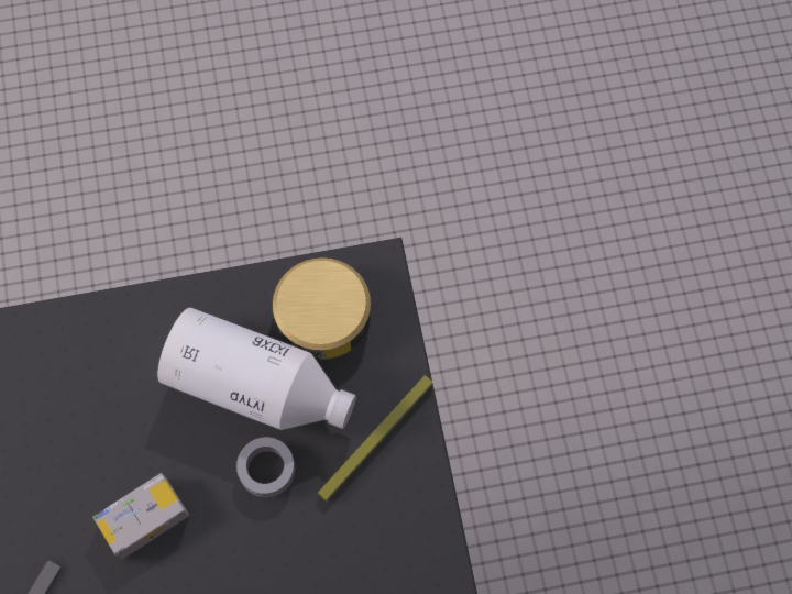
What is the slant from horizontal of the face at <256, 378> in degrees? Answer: 16
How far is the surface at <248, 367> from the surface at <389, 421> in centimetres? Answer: 13.4
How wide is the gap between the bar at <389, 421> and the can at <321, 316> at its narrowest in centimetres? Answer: 6.4
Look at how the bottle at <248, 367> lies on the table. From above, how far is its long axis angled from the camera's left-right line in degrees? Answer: 21
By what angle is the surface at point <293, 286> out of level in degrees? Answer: 0
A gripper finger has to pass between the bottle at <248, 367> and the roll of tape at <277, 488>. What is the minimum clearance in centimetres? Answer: 0.9
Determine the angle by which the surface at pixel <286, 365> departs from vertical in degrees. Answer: 73
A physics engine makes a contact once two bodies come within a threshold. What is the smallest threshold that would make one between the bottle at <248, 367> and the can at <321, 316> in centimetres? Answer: 0.5
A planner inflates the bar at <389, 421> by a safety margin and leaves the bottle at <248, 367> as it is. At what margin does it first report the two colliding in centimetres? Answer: 2.3
